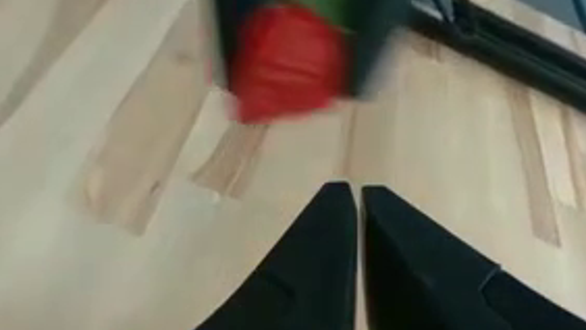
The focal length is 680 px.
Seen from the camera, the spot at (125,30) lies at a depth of 435 millimeters.
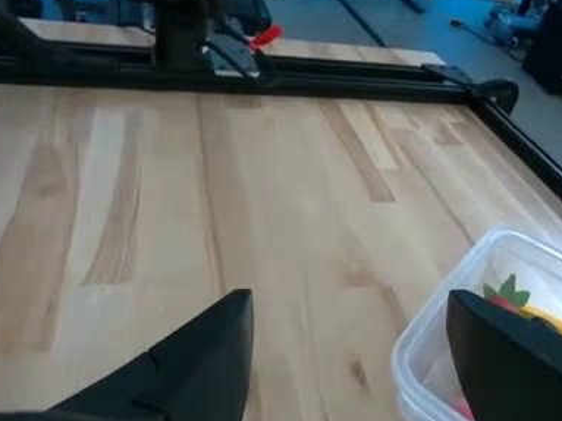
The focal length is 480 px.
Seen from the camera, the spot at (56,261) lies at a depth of 323 millimeters.
